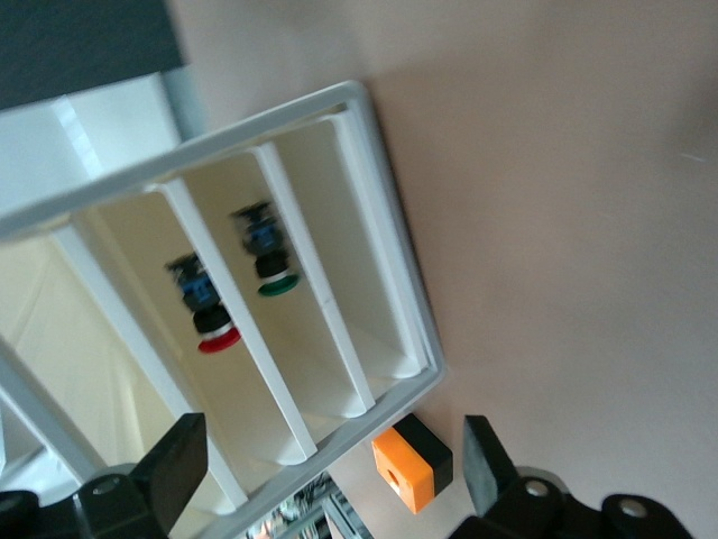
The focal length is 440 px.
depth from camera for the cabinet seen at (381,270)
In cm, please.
39.8 centimetres
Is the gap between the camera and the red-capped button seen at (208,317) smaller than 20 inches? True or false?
True
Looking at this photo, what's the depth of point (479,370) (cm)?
38.3 centimetres
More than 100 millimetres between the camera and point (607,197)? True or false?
True
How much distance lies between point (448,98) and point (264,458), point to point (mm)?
323 millimetres
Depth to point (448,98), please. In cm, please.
27.1 centimetres
